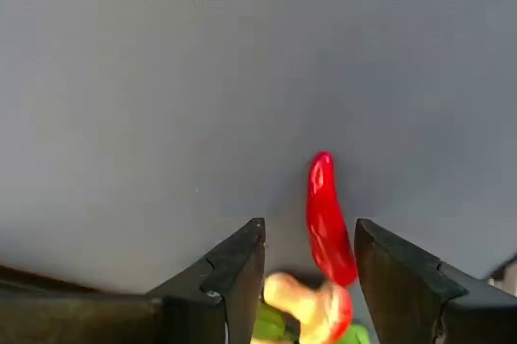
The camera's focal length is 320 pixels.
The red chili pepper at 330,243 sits 0.4 in from the gripper's fingertips.
